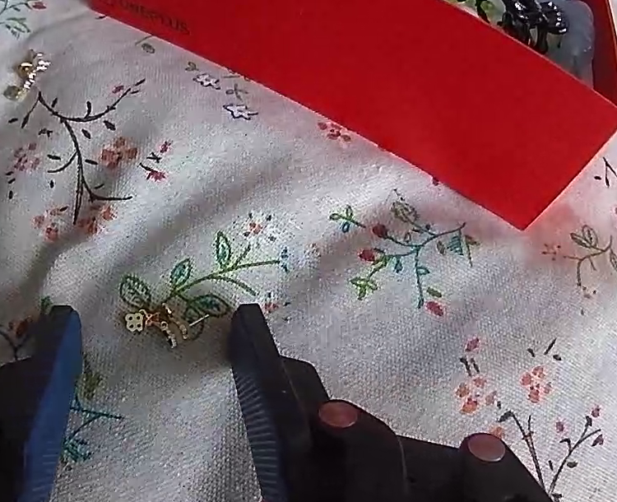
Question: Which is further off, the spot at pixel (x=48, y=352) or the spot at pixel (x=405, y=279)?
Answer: spot at pixel (x=405, y=279)

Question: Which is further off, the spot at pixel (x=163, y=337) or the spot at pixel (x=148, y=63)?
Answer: spot at pixel (x=148, y=63)

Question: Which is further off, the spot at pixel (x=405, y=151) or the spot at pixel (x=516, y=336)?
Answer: spot at pixel (x=405, y=151)

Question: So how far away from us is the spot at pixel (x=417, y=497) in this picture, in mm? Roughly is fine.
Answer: 74

